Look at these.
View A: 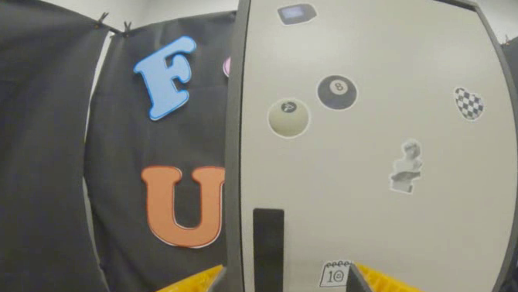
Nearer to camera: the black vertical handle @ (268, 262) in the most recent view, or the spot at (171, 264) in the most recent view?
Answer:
the black vertical handle @ (268, 262) in the most recent view
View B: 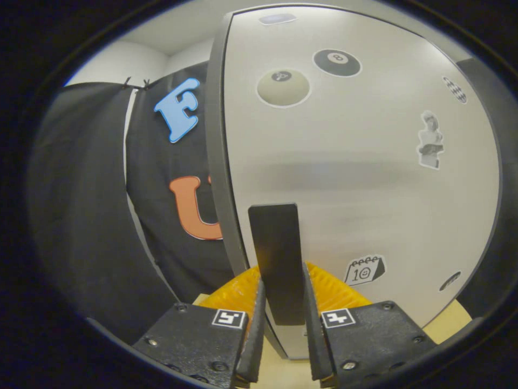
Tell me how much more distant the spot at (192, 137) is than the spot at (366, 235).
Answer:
0.591 meters
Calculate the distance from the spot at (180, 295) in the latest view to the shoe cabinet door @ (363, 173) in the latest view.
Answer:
1.163 meters
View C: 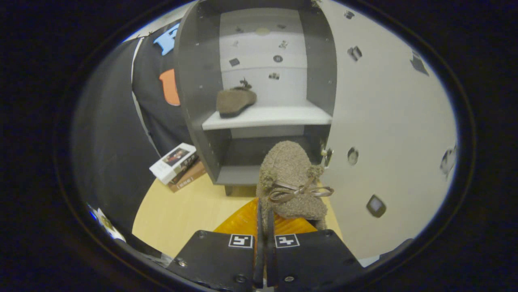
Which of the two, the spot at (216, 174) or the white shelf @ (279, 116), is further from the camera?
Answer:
the spot at (216, 174)
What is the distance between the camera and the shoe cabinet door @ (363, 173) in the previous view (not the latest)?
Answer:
0.123 meters
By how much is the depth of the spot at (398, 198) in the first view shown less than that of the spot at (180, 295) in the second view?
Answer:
0.599 meters
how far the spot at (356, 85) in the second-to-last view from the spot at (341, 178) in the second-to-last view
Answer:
0.103 meters
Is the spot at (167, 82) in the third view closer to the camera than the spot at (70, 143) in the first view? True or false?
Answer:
true
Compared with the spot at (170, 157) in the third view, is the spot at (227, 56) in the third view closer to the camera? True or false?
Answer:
true
